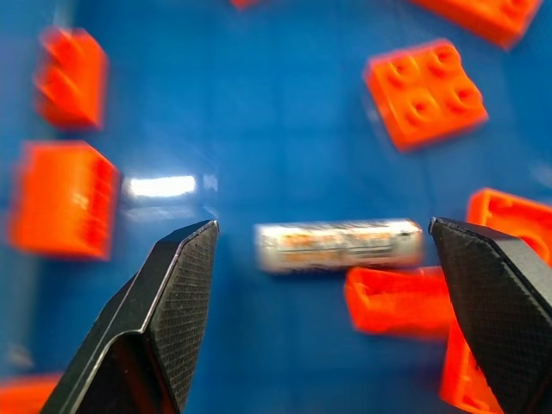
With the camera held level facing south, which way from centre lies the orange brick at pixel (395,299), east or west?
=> west
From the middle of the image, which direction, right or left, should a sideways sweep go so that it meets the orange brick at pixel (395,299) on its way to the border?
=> right
